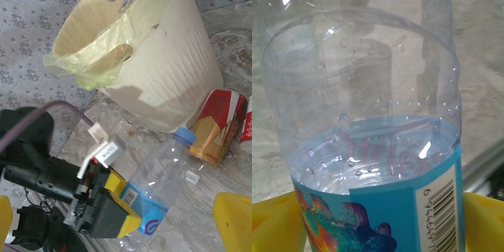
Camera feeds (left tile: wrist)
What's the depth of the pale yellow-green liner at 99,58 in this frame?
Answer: approx. 288 millimetres
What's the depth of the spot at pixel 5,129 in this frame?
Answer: approx. 219 millimetres
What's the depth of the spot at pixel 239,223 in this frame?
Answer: approx. 80 millimetres
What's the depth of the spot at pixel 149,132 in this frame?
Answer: approx. 545 millimetres
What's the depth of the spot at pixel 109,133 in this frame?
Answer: approx. 643 millimetres
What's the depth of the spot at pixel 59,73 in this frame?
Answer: approx. 353 millimetres
